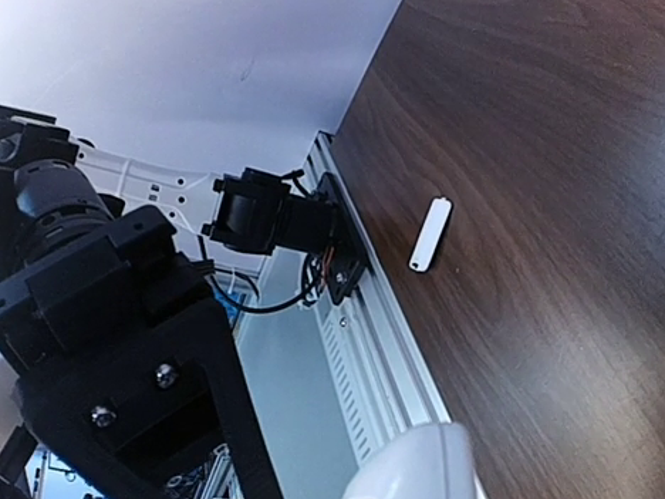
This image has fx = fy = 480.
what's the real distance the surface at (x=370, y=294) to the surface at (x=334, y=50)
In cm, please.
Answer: Roughly 36.0cm.
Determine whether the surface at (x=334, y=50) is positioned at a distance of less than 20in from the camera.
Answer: No.
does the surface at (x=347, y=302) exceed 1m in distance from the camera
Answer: No.
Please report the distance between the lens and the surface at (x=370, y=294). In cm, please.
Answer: Roughly 46.5cm.
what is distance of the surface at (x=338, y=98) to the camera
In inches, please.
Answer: Roughly 26.6in.
